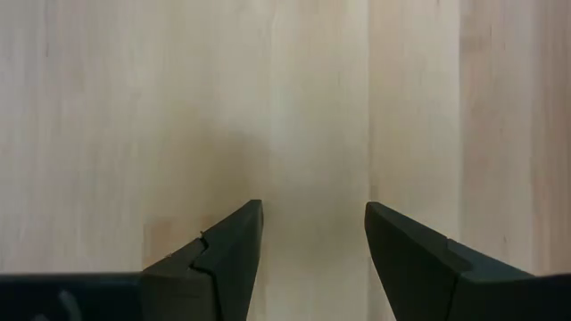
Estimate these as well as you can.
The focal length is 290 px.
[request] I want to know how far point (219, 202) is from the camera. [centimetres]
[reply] 10 cm
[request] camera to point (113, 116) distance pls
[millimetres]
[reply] 96 mm
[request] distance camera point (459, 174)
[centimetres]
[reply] 13 cm
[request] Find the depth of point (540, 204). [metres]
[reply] 0.14 m
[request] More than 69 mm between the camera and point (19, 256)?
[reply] yes
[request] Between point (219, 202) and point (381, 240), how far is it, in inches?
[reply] 2 in
